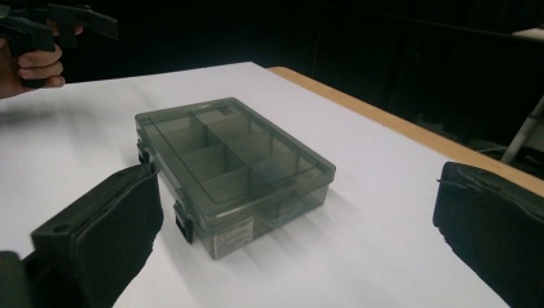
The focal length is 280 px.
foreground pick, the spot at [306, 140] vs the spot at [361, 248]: the spot at [361, 248]
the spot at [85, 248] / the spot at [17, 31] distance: 13.3 inches
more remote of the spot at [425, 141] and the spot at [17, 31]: the spot at [425, 141]
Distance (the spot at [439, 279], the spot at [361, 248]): 2.5 inches
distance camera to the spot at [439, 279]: 8.8 inches
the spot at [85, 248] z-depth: 2.2 inches
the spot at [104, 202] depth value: 2.5 inches
